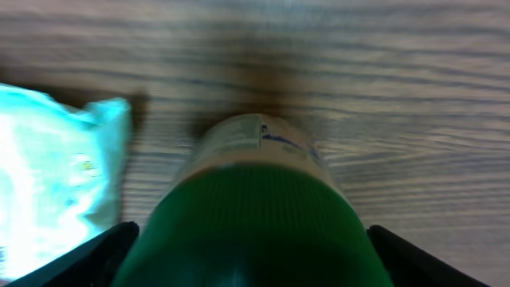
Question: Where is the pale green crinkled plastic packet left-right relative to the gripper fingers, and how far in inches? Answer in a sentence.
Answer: The horizontal offset in the image from the tool tip to the pale green crinkled plastic packet is 3 inches left.

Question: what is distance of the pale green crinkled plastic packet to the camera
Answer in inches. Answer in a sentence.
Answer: The range from the camera to the pale green crinkled plastic packet is 4 inches.

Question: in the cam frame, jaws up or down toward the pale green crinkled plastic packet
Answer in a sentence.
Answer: To face the pale green crinkled plastic packet head-on, the arm should shift in its camera frame up.

